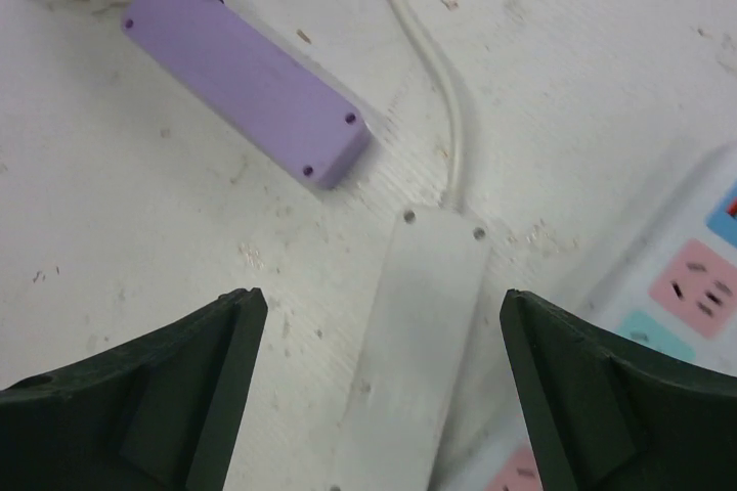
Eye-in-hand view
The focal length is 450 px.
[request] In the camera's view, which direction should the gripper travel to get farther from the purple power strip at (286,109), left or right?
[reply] Right
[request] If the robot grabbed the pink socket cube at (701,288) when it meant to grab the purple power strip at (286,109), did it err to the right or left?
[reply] Right
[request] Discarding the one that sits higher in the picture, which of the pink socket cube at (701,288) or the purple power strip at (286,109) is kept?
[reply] The pink socket cube
